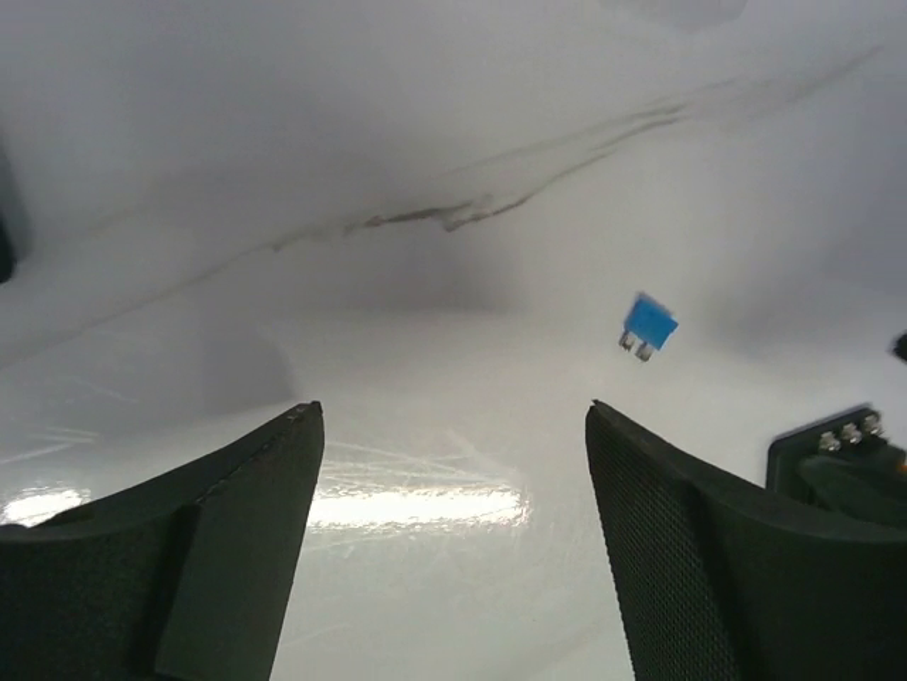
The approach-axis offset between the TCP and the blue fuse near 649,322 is 2.1 inches.
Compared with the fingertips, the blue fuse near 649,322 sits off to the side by 3.1 inches to the right.
